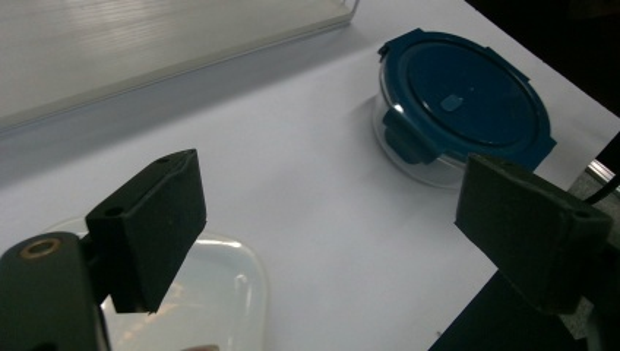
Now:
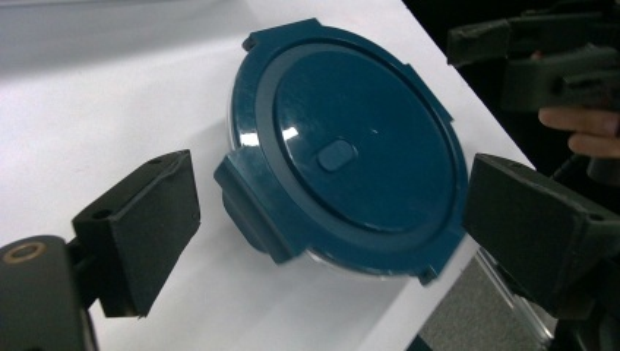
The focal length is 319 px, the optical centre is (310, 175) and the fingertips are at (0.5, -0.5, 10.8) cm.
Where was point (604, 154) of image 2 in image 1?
out of view
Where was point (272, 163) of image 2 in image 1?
[415, 109]
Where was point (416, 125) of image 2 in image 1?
[500, 82]
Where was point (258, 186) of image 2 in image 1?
[411, 120]
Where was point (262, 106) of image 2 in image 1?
[402, 81]
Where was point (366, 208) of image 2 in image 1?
[478, 131]
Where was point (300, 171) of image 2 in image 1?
[432, 113]
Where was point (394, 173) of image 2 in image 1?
[490, 111]
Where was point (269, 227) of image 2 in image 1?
[421, 141]
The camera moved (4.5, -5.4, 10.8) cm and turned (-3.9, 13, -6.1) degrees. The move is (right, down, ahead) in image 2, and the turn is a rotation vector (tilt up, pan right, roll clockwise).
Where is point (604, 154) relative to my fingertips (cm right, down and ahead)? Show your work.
Match in image 1: out of view, so can't triangulate
Depth by eye ≈ 21.0 cm
Right of the camera ≈ 19.6 cm
Down from the camera ≈ -1.4 cm
Offset = (right, down, depth) - fingertips = (19.6, -1.4, 21.0) - (0.5, -0.5, 10.8) = (19.1, -0.9, 10.2) cm
Between the fingers? no
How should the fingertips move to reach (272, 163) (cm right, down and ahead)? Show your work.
Match in image 1: (415, 109)
Lens distortion: small
Without the rotation = (415, 109) rotated by (3.9, -13, 6.1) degrees = (347, 97)
Disparity in x = 347 - 272 = 75 px
Pixels from centre = 347 - 310 = 37 px
Depth = (focal length × move right - pixels from centre × move ahead) / disparity = (319 × 4.5 - 37 × 10.8) / 75 = (1435.5 - 399.6) / 75 = 1035.9 / 75 = 13.8 cm
Right of the camera = (x - centre x) × depth / focal length = (272 - 310) × 13.8 / 319 = -1.6 cm
Down from the camera = (y - centre y) × depth / focal length = (163 - 175) × 13.8 / 319 = -0.5 cm
Offset = (right, down, depth) - fingertips = (-1.6, -0.5, 13.8) - (0.5, -0.5, 10.8) = (-2.1, 0.0, 3.0) cm
Between the fingers? no
